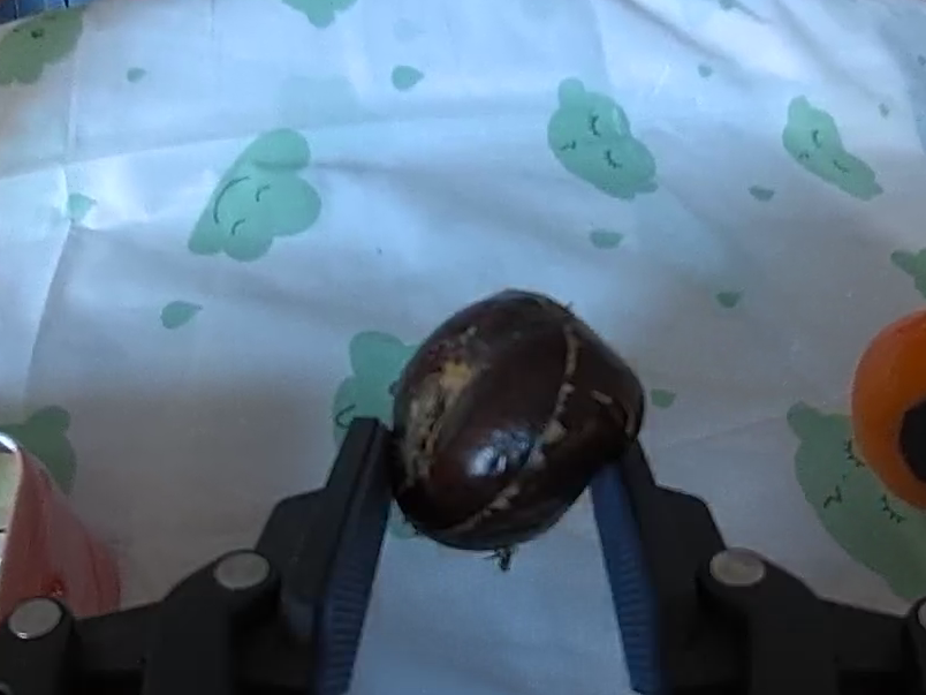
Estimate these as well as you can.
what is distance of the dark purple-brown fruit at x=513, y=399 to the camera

10.0 cm.

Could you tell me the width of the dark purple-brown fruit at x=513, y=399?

4.1 cm.

